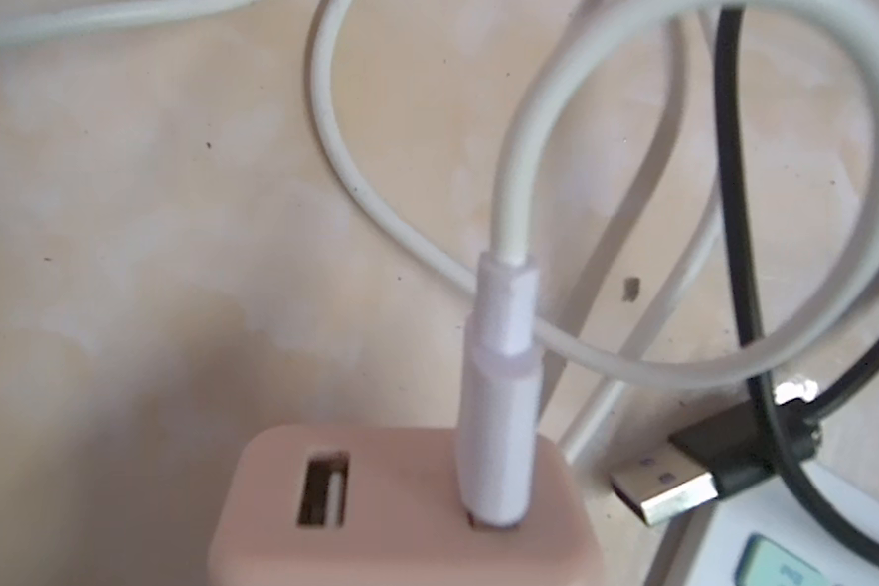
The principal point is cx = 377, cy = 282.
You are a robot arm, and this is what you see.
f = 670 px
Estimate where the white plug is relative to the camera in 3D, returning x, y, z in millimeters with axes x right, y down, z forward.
(10, 13, 61)

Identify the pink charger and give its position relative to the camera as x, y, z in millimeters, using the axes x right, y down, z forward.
(1, 24, 61)

